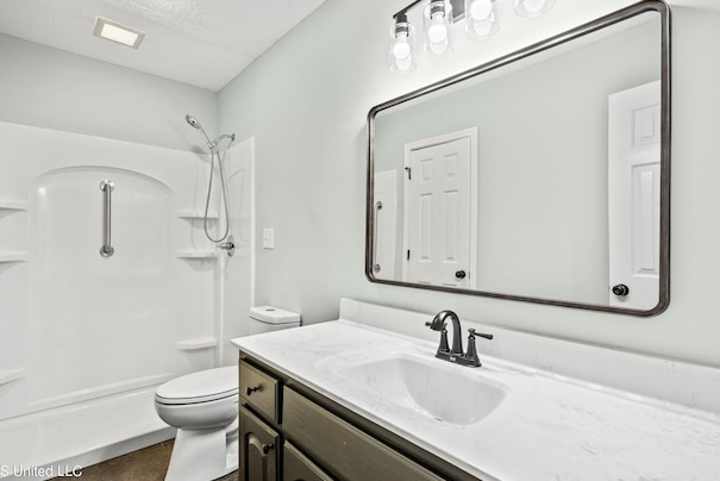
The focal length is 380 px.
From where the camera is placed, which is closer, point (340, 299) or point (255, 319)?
point (340, 299)

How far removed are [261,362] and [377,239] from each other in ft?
2.19

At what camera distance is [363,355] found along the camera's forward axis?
48.0 inches

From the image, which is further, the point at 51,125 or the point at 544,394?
the point at 51,125

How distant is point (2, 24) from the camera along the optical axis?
2116mm

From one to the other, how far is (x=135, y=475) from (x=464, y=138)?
2.29 meters

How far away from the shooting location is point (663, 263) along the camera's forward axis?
88cm

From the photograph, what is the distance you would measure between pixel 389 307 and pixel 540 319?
58 centimetres

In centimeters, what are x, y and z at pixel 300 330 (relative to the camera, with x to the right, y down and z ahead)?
(-24, 36, 152)

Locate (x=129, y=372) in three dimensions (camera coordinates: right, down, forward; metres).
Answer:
(-1.58, 0.90, 2.61)

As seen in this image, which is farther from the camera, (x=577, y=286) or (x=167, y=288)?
(x=167, y=288)

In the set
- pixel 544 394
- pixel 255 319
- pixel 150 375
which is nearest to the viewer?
pixel 544 394

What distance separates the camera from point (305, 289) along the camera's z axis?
6.66ft

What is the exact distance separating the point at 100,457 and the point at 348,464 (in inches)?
77.3

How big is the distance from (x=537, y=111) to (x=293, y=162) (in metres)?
1.36

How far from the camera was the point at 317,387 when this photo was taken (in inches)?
38.3

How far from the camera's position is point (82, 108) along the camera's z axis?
2.46 meters

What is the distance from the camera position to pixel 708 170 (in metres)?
0.83

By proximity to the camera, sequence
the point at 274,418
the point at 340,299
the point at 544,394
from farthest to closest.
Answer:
the point at 340,299
the point at 274,418
the point at 544,394

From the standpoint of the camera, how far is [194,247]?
290cm

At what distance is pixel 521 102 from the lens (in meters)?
1.15

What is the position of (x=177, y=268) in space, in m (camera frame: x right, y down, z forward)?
(-1.35, 0.21, 2.82)

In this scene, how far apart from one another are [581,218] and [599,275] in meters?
0.16
